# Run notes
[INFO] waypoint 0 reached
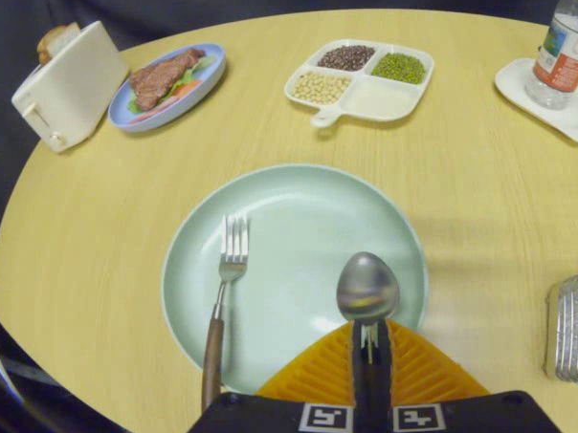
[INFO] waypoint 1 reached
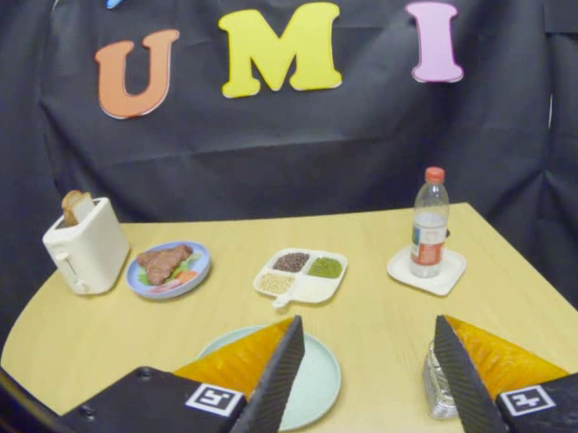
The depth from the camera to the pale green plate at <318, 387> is 34.3 centimetres.
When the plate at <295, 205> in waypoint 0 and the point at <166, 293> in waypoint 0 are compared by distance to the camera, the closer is the point at <166, 293> in waypoint 0.
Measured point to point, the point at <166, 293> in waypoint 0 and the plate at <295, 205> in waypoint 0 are 14.0 centimetres apart.
